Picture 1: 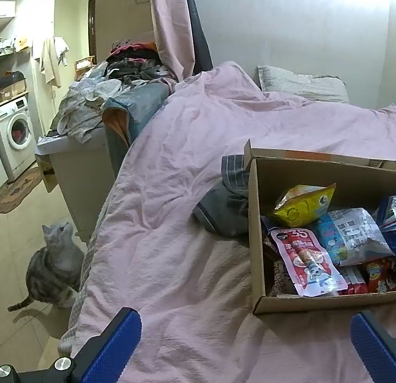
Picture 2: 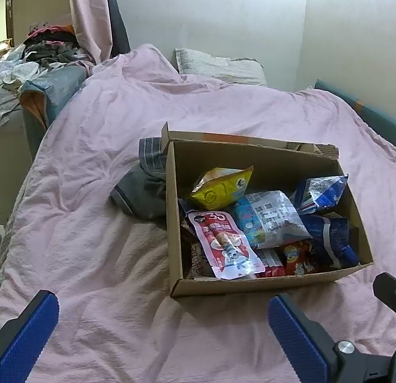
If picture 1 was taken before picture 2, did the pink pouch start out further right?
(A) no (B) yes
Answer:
B
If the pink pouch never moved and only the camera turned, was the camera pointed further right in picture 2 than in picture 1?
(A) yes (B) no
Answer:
A
